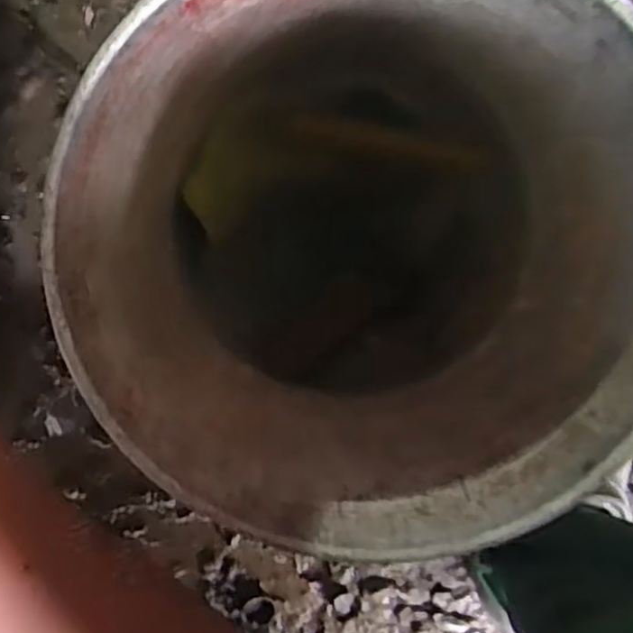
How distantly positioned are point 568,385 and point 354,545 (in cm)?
15.3

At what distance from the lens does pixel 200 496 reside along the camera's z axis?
0.35 metres

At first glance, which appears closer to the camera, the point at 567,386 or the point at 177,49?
the point at 177,49

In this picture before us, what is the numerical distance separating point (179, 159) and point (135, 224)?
0.237 feet

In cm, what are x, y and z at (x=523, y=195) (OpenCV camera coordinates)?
(14.1, -8.6, 52.1)

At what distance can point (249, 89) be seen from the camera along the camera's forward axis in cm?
50.9

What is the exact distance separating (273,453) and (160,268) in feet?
0.55

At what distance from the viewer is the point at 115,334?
38.4 cm

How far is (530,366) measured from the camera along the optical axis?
0.47m

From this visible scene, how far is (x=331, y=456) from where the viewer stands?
17.13 inches

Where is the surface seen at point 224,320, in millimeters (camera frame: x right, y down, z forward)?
(-75, 3, 571)

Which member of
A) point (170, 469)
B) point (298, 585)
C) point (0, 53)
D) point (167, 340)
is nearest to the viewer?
point (170, 469)

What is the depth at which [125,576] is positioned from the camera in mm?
296

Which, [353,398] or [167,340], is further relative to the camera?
[353,398]

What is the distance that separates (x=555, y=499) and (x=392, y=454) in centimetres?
11.7

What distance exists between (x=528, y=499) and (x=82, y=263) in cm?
24.5

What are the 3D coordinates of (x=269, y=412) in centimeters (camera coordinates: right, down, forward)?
(-3.3, 6.2, 46.8)

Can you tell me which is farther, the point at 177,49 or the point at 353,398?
the point at 353,398

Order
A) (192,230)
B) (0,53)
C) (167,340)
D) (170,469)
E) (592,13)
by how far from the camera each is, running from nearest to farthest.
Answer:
(592,13) → (170,469) → (167,340) → (192,230) → (0,53)

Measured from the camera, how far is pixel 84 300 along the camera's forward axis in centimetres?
35.5

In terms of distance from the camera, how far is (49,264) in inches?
12.82

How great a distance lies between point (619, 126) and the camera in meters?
0.37

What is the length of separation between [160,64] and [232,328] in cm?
25.6
